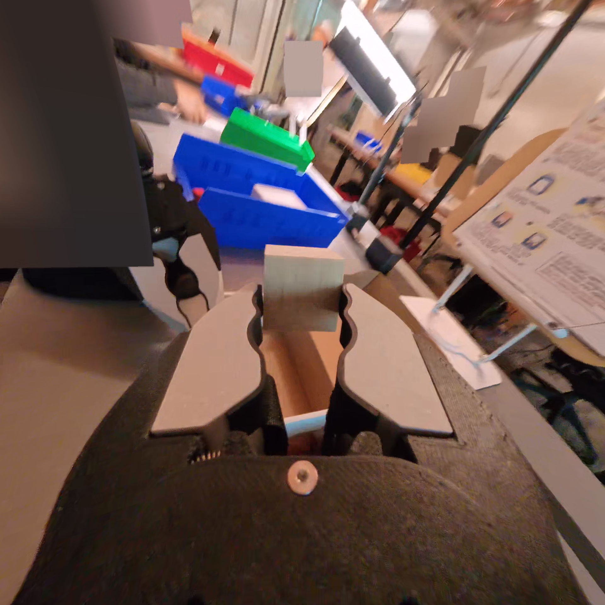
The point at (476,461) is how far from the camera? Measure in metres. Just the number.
0.06
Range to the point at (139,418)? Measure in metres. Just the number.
0.06
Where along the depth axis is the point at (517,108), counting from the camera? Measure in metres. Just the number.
3.80
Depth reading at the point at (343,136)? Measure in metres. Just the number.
2.70
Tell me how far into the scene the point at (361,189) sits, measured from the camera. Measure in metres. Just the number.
2.78
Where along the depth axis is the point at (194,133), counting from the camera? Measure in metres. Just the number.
0.84
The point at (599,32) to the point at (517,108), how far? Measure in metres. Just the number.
0.91
